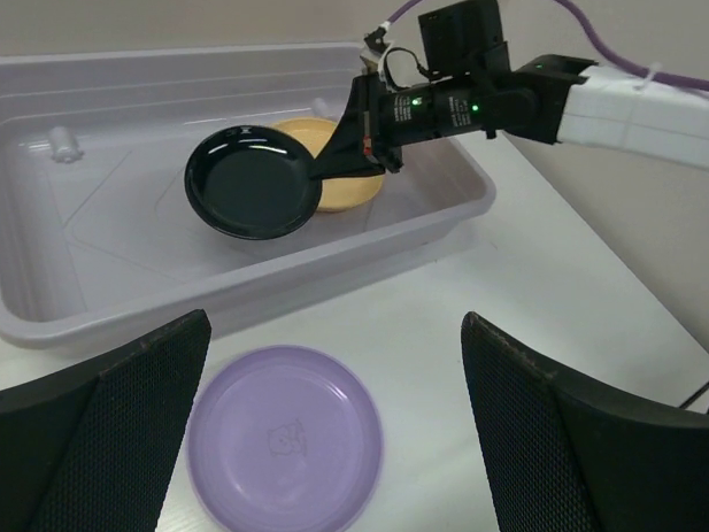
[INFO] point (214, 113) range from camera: 71.1 cm
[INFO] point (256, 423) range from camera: 46.7 cm
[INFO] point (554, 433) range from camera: 7.9 cm
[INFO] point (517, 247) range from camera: 74.0 cm
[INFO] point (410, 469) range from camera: 48.7 cm
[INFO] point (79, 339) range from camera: 37.7 cm
